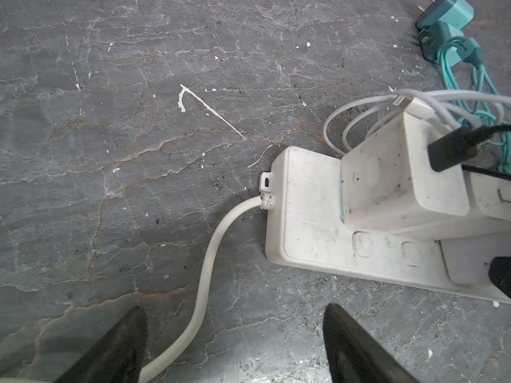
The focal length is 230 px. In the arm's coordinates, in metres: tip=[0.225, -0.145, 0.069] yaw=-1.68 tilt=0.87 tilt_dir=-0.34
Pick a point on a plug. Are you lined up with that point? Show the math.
Plug: at (442, 31)
Going straight down, the gripper lands at: (211, 310)
Error right in the picture ≈ 0.282 m
Error up in the picture ≈ 0.292 m
Picture right, in the arm's axes = (cos(yaw), sin(yaw)) = (cos(-1.68), sin(-1.68)) = (-0.109, -0.994)
Picture up, in the arm's axes = (-sin(yaw), cos(yaw)) = (0.994, -0.109)
Move = error right × picture right + error up × picture up = 0.282 × (-0.109, -0.994) + 0.292 × (0.994, -0.109) = (0.260, -0.312) m
Target = tip + move = (0.225, -0.145) + (0.260, -0.312) = (0.485, -0.457) m
Distance to move = √(0.260² + (-0.312)²) = 0.406 m
Lined up (within 0.02 m)? 0.406 ≥ 0.02, so no
